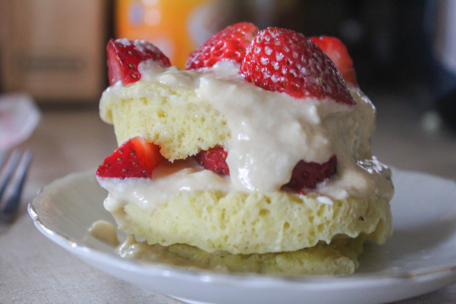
The dessert on plate — how wide is it in reality? Answer: About 0.093 m
How far is it from the yellow cake layer seen at 257,220 over to the dessert on plate seen at 244,154? Answer: About 0.020 m
Quick one: depth of the sliced strawberry seen at 292,66? Answer: About 0.215 m
Camera-to-dessert on plate range? Answer: About 0.209 m
Determine the length of the sliced strawberry seen at 292,66. Answer: About 0.036 m
So how far away from us is the yellow cake layer seen at 257,220 in this picture? Answer: About 0.209 m
